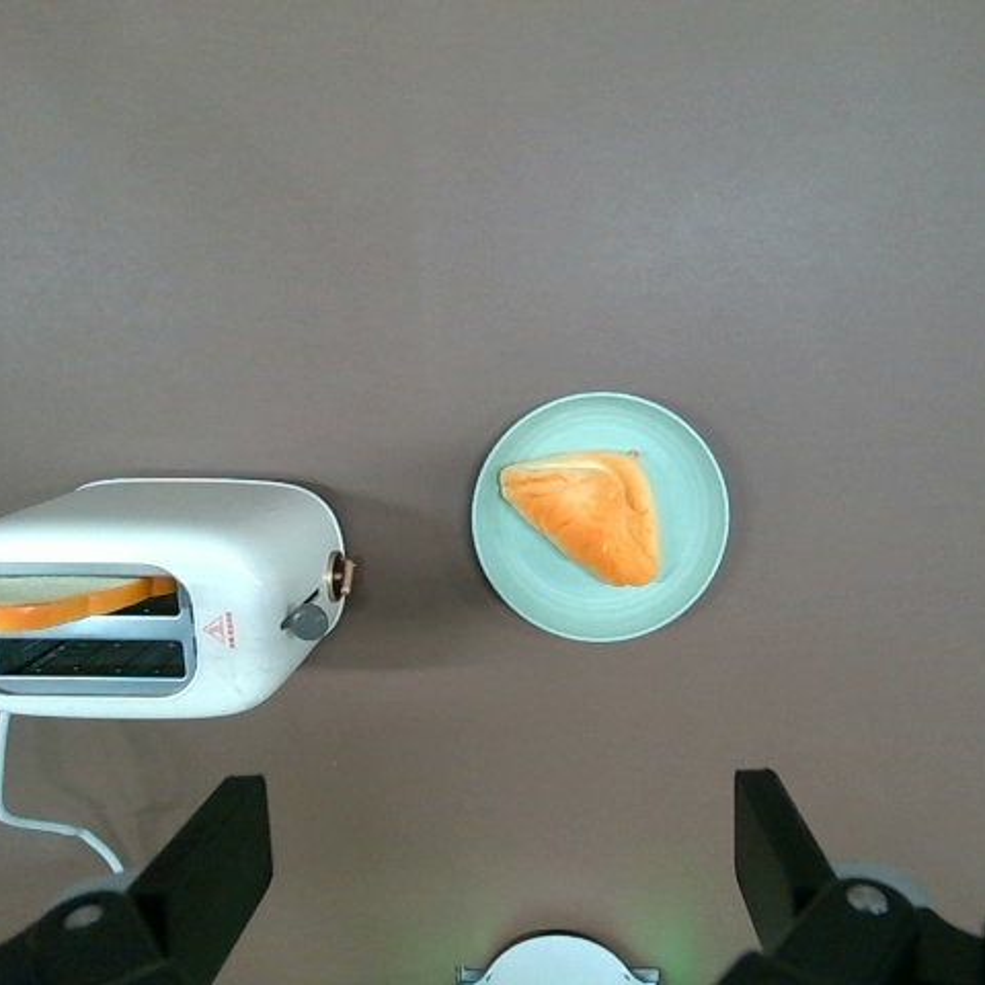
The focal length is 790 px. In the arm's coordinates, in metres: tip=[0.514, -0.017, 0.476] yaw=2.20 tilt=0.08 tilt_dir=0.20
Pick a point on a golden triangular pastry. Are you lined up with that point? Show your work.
Golden triangular pastry: pixel (585, 511)
Where the gripper would land: (569, 440)
Gap right in the image ≈ 0.013 m
Gap up in the image ≈ -0.049 m
Image right, in the arm's axes = (cos(yaw), sin(yaw)) = (cos(2.20), sin(2.20)) = (-0.589, 0.808)
Image up, in the arm's axes = (-sin(yaw), cos(yaw)) = (-0.808, -0.589)
Move = gap right × image right + gap up × image up = 0.013 × (-0.589, 0.808) + (-0.049) × (-0.808, -0.589) = (0.032, 0.039) m
Target = tip + move = (0.514, -0.017) + (0.032, 0.039) = (0.546, 0.022) m
Distance to move = √(0.032² + 0.039²) = 0.050 m
Lined up (within 0.02 m)? 0.050 ≥ 0.02, so no
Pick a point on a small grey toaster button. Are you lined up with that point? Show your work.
Small grey toaster button: pixel (310, 620)
Where the gripper would land: (569, 440)
Gap right in the image ≈ -0.163 m
Gap up in the image ≈ -0.094 m
Image right, in the arm's axes = (cos(yaw), sin(yaw)) = (cos(2.20), sin(2.20)) = (-0.589, 0.808)
Image up, in the arm's axes = (-sin(yaw), cos(yaw)) = (-0.808, -0.589)
Move = gap right × image right + gap up × image up = -0.163 × (-0.589, 0.808) + (-0.094) × (-0.808, -0.589) = (0.172, -0.076) m
Target = tip + move = (0.514, -0.017) + (0.172, -0.076) = (0.686, -0.093) m
Distance to move = √(0.172² + (-0.076)²) = 0.188 m
Lined up (within 0.02 m)? 0.188 ≥ 0.02, so no
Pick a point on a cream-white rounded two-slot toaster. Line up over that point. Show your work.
Cream-white rounded two-slot toaster: pixel (247, 565)
Where the gripper would land: (569, 440)
Gap right in the image ≈ -0.198 m
Gap up in the image ≈ -0.054 m
Image right, in the arm's axes = (cos(yaw), sin(yaw)) = (cos(2.20), sin(2.20)) = (-0.589, 0.808)
Image up, in the arm's axes = (-sin(yaw), cos(yaw)) = (-0.808, -0.589)
Move = gap right × image right + gap up × image up = -0.198 × (-0.589, 0.808) + (-0.054) × (-0.808, -0.589) = (0.160, -0.128) m
Target = tip + move = (0.514, -0.017) + (0.160, -0.128) = (0.674, -0.145) m
Distance to move = √(0.160² + (-0.128)²) = 0.205 m
Lined up already (within 0.02 m)? 0.205 ≥ 0.02, so no
